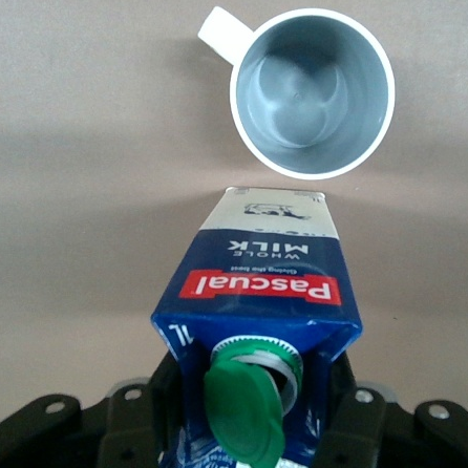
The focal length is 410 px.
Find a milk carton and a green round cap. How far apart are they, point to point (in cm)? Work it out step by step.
Milk carton: at (254, 316), depth ≈ 13.1 cm
Green round cap: at (242, 402), depth ≈ 12.3 cm
Difference across the image ≈ 2.4 cm
Depth difference = 13.1 - 12.3 = 0.8 cm
Straight-line distance = sqrt(difference across the image^2 + depth difference^2) = sqrt(2.4^2 + 0.8^2) = 2.5 cm
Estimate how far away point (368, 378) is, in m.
0.36
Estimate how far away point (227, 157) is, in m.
0.30
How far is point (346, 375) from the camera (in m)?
0.13
